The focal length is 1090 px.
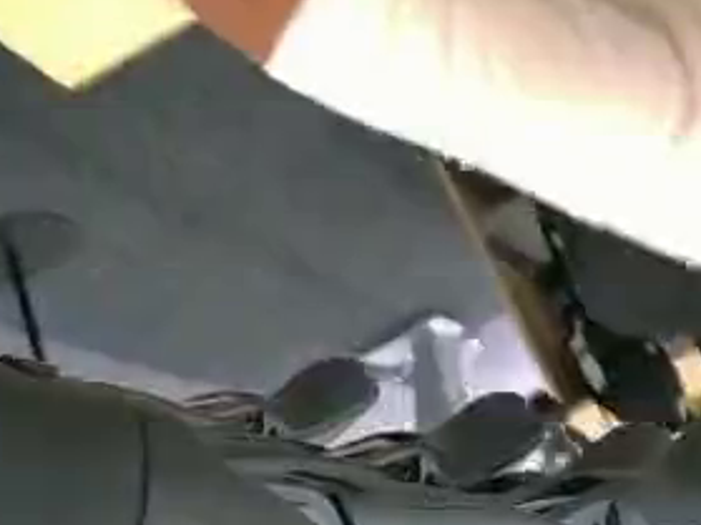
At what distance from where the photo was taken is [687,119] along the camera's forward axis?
0.596m

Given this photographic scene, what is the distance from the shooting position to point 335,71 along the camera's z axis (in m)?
0.575

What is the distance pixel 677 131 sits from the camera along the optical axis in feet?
1.952

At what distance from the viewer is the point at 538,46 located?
22.67 inches

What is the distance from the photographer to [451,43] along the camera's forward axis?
0.566 m

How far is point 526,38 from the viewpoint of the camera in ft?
1.885

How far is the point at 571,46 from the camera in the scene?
580 mm

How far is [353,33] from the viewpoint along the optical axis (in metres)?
0.559
